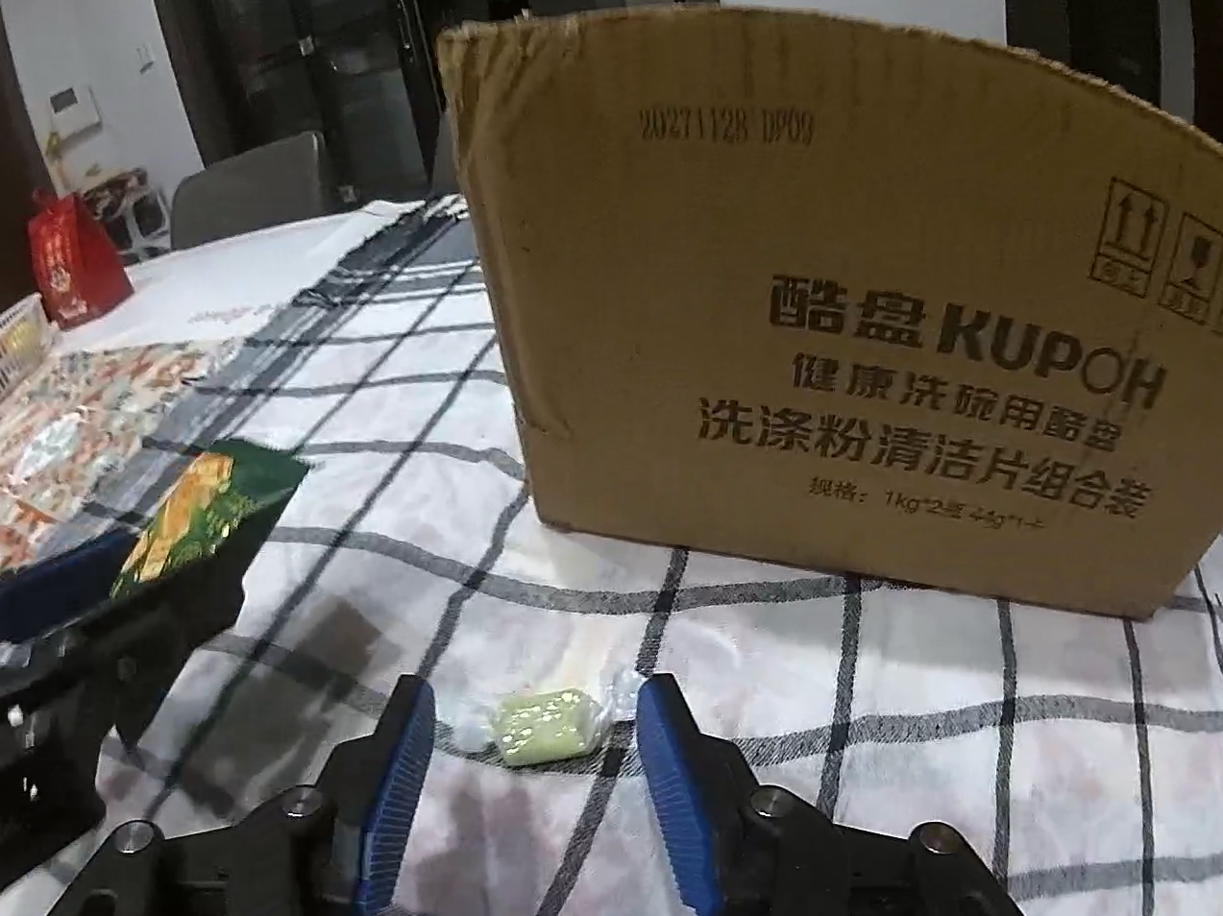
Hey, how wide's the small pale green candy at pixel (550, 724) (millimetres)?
25

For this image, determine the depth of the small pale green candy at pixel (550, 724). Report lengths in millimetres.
143

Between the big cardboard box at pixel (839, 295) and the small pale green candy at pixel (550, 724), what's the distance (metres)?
0.120

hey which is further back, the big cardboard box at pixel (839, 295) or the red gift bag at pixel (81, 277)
red gift bag

